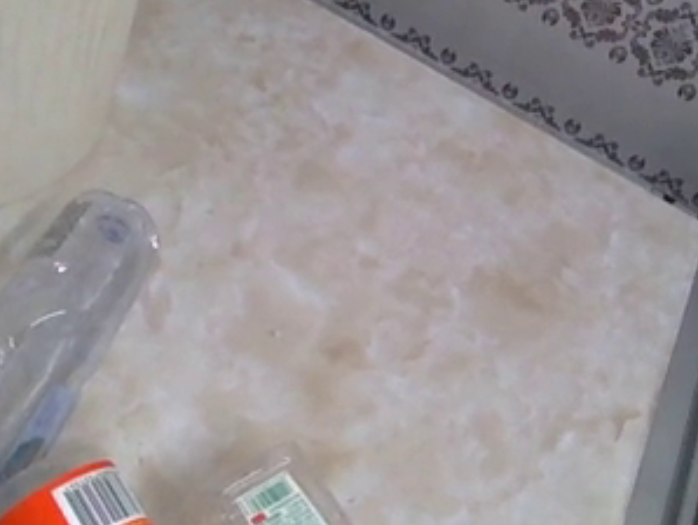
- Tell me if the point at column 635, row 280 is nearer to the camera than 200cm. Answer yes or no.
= yes
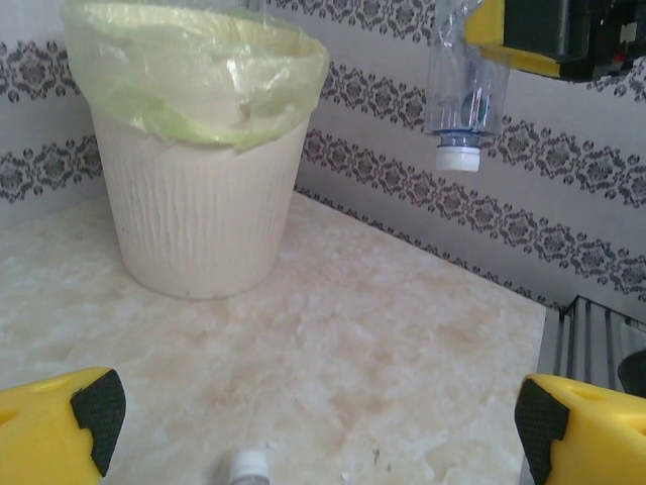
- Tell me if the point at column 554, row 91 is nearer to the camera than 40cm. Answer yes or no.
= no
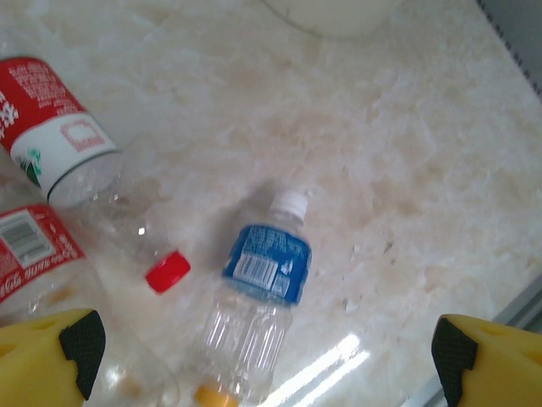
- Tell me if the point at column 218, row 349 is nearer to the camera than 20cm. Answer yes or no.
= no
